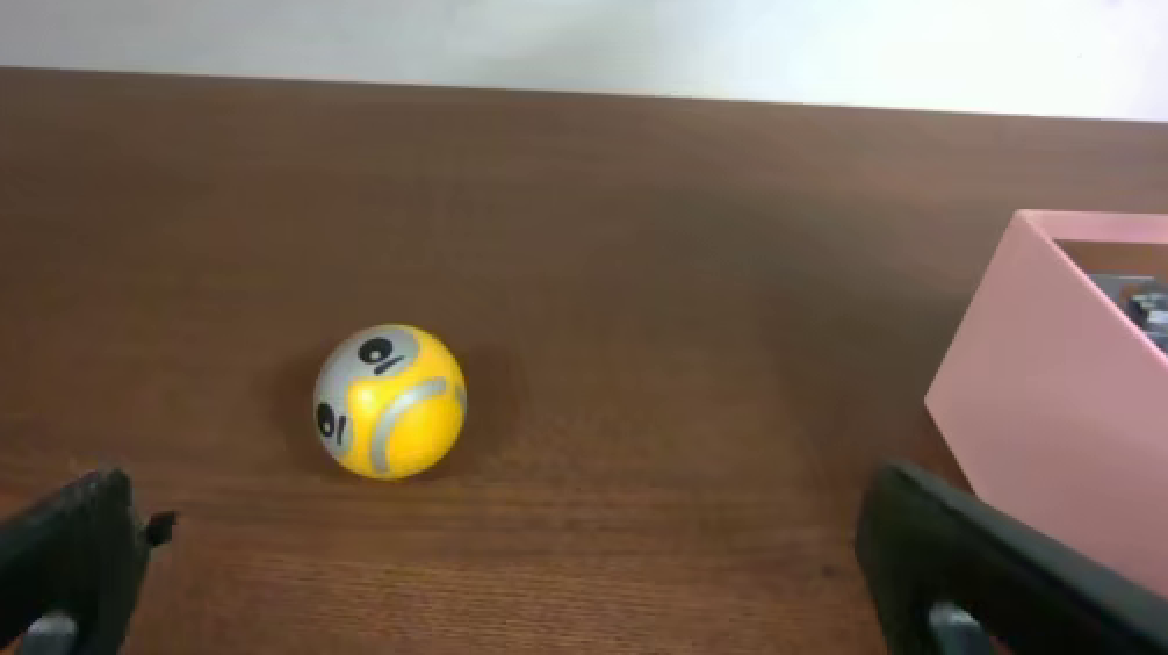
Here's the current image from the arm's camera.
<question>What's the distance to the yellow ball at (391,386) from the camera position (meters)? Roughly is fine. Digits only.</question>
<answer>0.27</answer>
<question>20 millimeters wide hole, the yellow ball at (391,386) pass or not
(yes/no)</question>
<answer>No.</answer>
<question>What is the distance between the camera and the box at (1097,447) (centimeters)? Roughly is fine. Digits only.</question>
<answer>21</answer>
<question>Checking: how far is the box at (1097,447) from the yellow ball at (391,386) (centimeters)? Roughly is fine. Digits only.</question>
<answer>22</answer>
